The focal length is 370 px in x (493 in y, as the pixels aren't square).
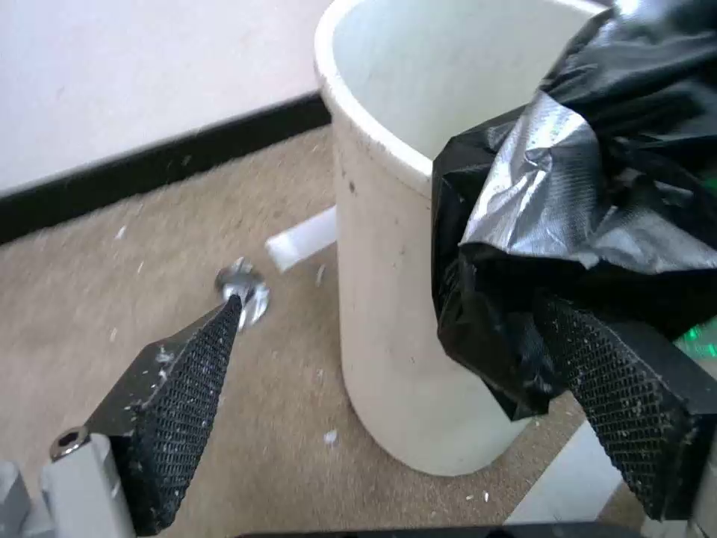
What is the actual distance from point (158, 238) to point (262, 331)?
192 mm

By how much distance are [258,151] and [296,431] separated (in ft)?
1.21

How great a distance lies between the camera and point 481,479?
37.1 cm

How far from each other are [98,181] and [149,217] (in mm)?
72

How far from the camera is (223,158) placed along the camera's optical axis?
1.888 feet

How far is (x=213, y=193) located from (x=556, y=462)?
1.701 feet

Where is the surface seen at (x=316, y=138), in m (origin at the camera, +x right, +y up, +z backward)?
(-0.073, 0.177, -0.630)

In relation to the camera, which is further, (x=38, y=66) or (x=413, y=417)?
(x=38, y=66)

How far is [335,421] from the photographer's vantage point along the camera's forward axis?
38.7 cm

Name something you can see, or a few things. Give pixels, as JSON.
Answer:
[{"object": "small shiny scrap", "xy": [243, 287]}]

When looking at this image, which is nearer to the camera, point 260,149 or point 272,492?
point 272,492

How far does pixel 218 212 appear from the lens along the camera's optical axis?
526mm

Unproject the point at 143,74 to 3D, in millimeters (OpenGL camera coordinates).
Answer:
(-279, 195, -465)

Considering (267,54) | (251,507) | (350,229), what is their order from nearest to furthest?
(350,229)
(251,507)
(267,54)

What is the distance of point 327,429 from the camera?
0.38m

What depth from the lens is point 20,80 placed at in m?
0.40

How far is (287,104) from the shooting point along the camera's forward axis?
1.951 feet

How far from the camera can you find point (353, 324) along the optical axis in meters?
0.31
